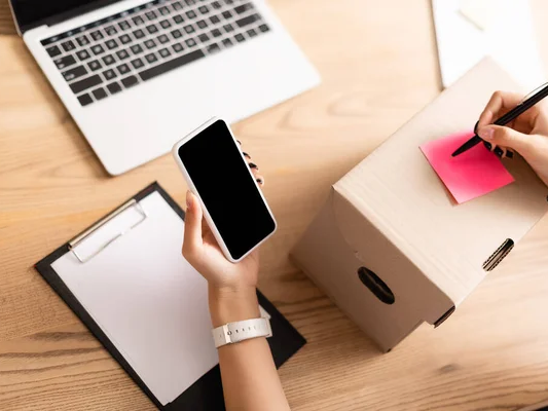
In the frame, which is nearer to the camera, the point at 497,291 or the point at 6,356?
the point at 6,356

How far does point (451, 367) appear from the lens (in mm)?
740

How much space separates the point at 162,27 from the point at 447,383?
2.04 feet

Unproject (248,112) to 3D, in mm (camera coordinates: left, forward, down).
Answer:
(36, 800, -132)

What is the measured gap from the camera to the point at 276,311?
73cm

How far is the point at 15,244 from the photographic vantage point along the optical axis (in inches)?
27.5

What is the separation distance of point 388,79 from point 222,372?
50 cm

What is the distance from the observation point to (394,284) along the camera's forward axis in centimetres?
59

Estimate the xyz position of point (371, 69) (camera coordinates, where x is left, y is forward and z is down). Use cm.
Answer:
(-15, 88, -21)

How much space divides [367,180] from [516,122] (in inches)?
9.6

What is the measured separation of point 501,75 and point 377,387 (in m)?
0.41

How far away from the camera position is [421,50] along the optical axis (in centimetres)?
89

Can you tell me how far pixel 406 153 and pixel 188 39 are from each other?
0.38 meters

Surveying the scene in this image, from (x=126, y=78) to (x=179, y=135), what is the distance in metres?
0.11

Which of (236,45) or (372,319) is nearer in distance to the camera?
(372,319)

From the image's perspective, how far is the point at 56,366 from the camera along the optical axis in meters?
0.66

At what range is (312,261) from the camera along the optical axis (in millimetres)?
719

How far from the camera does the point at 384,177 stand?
59 centimetres

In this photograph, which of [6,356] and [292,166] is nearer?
[6,356]

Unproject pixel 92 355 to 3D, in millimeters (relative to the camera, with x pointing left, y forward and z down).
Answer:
(215, 671, 177)

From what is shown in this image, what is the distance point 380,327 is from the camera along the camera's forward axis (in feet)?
2.28
